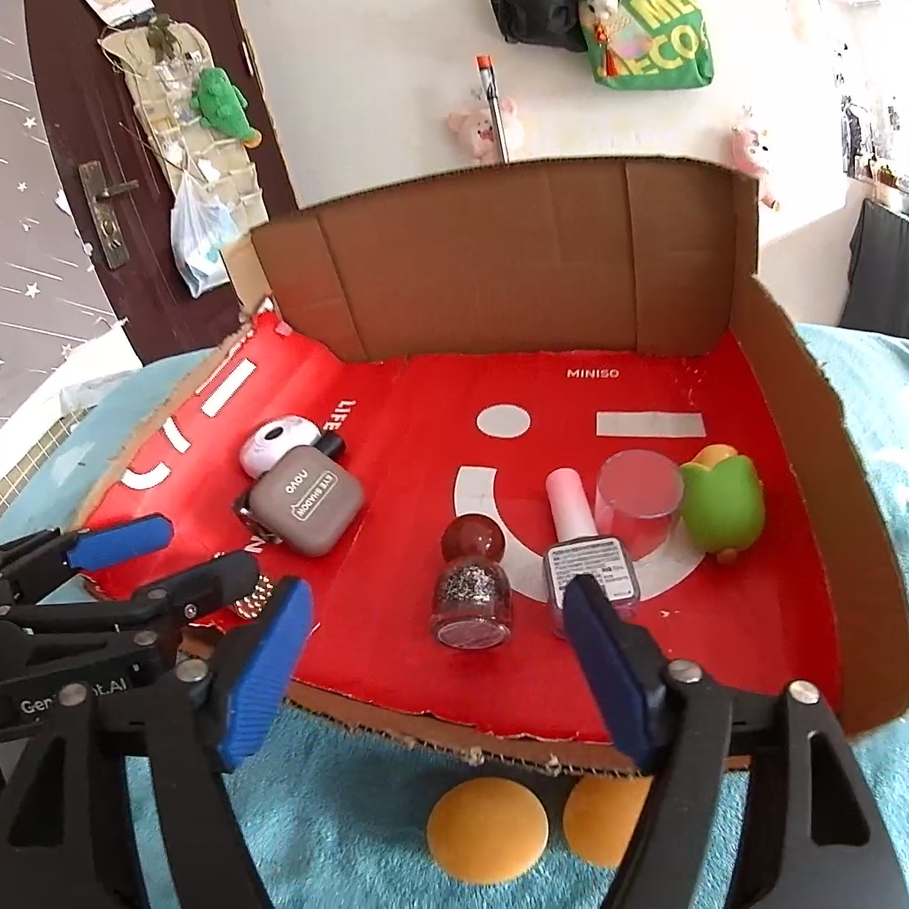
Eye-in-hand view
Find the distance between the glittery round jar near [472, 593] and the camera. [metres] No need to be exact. 0.16
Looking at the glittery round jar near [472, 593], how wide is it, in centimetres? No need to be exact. 3
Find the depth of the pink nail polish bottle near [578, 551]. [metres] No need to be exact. 0.17
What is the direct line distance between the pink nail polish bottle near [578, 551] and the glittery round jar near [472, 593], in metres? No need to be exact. 0.05
